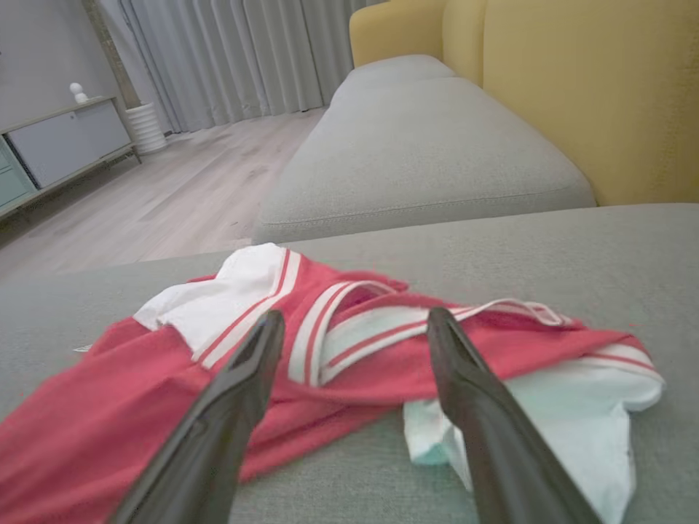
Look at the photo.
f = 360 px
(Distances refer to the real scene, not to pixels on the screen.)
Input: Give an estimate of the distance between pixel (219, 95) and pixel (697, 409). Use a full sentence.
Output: Pixel (697, 409) lies at a distance from pixel (219, 95) of about 161.1 inches.
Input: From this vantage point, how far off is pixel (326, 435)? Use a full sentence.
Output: From the lens, pixel (326, 435) is about 7.6 inches away.
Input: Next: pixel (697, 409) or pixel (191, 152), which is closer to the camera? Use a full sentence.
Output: Between pixel (697, 409) and pixel (191, 152), the lens is nearest to pixel (697, 409).
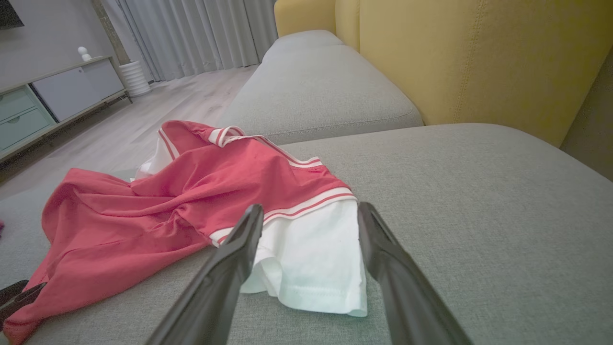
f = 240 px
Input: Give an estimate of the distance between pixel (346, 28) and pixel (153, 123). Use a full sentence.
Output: Pixel (153, 123) lies at a distance from pixel (346, 28) of about 65.0 inches.
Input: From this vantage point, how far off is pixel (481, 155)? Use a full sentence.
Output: From the lens, pixel (481, 155) is about 12.4 inches away.
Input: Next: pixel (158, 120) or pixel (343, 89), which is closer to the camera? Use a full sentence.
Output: Between pixel (158, 120) and pixel (343, 89), the lens is nearest to pixel (343, 89).
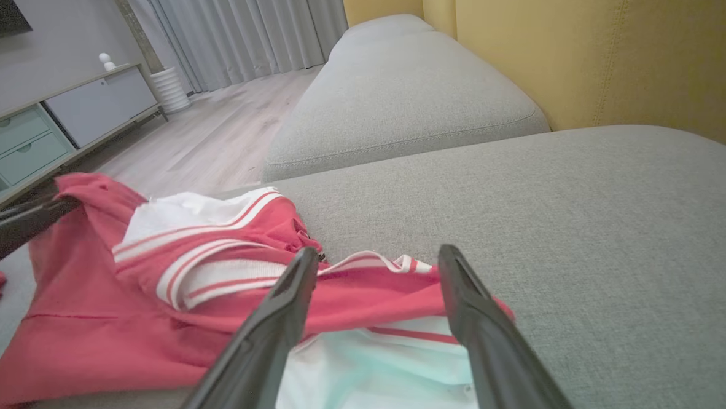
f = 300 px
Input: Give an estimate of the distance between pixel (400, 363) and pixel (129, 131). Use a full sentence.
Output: Pixel (129, 131) lies at a distance from pixel (400, 363) of about 137.9 inches.
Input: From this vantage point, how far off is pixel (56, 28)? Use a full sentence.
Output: From the lens, pixel (56, 28) is about 89.9 inches away.
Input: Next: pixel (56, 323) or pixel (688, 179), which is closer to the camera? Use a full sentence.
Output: Between pixel (56, 323) and pixel (688, 179), the lens is nearest to pixel (56, 323).
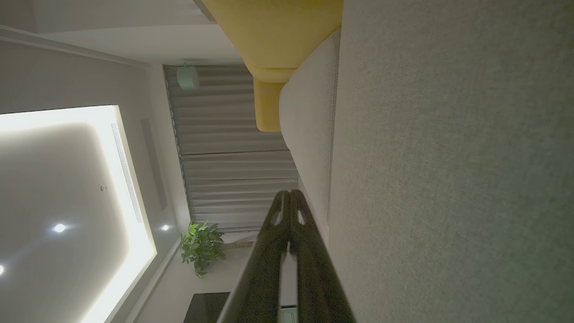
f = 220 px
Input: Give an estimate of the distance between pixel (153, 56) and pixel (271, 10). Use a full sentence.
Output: Pixel (271, 10) lies at a distance from pixel (153, 56) of about 115.4 inches.
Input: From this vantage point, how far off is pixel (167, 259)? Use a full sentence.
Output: From the lens, pixel (167, 259) is about 143.5 inches away.
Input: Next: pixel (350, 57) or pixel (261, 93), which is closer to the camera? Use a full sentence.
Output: Between pixel (350, 57) and pixel (261, 93), the lens is nearest to pixel (350, 57).
